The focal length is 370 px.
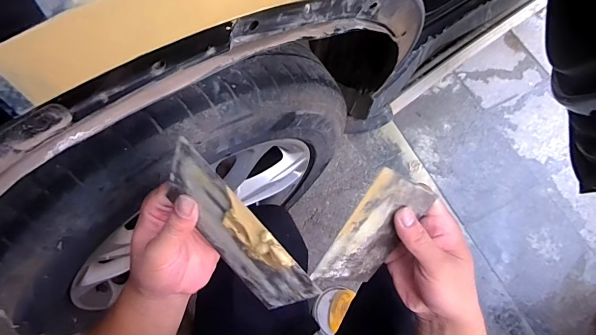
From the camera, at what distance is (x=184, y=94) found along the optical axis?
400 millimetres

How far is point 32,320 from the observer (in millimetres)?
485

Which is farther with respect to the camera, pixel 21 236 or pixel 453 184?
pixel 453 184

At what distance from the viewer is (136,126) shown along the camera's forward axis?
378 mm

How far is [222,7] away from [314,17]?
0.12 m

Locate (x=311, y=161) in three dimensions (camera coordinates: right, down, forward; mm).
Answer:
(26, -12, 740)

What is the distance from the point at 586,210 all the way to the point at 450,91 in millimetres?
546

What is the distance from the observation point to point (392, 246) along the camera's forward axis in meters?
0.37

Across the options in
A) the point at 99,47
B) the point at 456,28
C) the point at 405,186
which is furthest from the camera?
the point at 456,28

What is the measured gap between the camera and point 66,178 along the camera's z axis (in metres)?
0.36

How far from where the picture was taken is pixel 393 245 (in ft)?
1.22

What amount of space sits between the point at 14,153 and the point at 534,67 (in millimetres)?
1484

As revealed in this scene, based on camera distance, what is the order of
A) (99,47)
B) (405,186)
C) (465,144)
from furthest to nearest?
(465,144) > (405,186) > (99,47)

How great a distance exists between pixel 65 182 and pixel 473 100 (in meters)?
1.24

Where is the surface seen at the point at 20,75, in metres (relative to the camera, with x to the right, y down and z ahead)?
(-0.143, -0.047, 0.193)

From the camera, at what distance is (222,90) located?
41.9cm

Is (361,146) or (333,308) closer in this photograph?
(333,308)

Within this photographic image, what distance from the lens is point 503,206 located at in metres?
1.12

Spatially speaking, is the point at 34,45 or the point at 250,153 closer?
the point at 34,45

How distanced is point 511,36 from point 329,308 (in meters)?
1.15

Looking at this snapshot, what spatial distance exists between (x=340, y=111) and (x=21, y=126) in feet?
1.57

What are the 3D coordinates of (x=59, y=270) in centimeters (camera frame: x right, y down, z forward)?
(-27.2, 11.8, 42.7)

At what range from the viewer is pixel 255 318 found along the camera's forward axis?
0.58 metres
